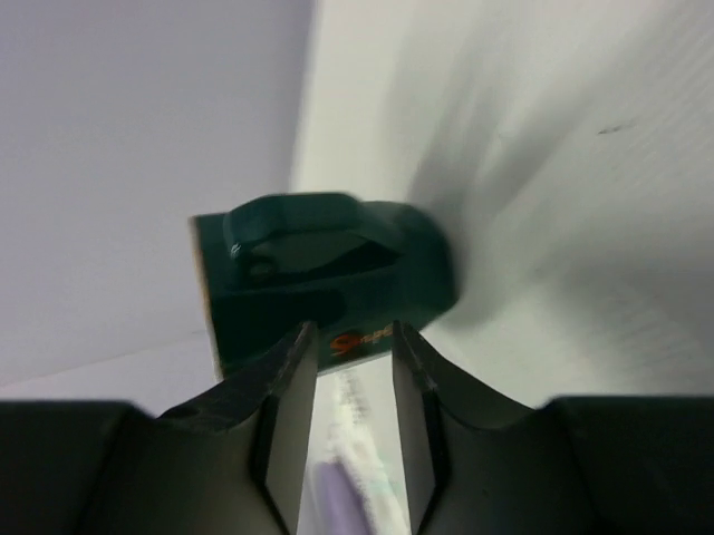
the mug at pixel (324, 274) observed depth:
5.8 inches
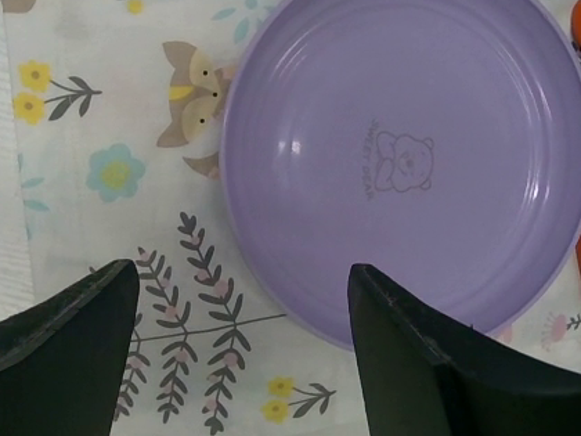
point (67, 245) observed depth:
9.7 inches
